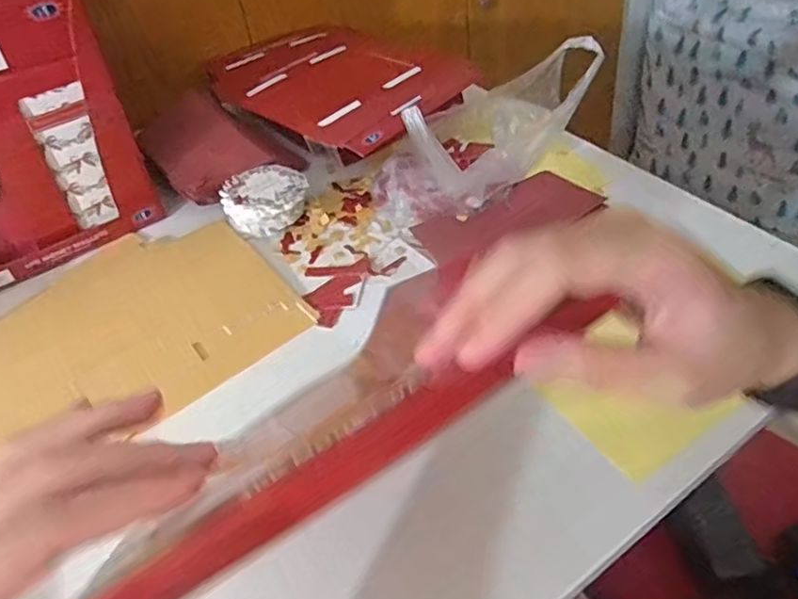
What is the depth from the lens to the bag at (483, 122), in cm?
63.2
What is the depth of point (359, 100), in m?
0.754
